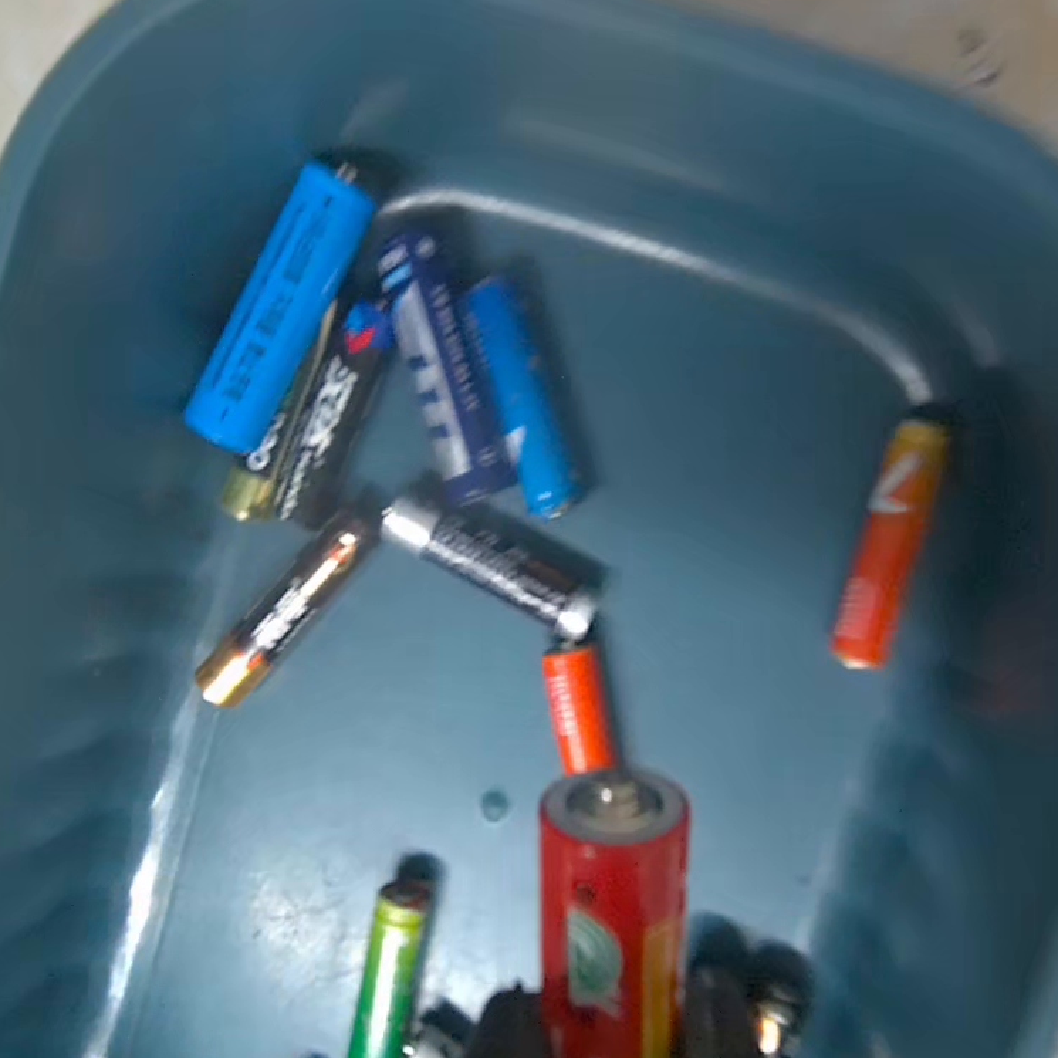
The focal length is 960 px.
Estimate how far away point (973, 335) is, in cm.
16.5
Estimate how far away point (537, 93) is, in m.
0.14
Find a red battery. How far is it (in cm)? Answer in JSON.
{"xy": [612, 817], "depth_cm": 8.0}
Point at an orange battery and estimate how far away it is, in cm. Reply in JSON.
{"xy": [898, 509], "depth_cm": 17.3}
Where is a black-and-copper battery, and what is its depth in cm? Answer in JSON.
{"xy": [310, 585], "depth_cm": 17.9}
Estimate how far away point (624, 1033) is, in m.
0.08
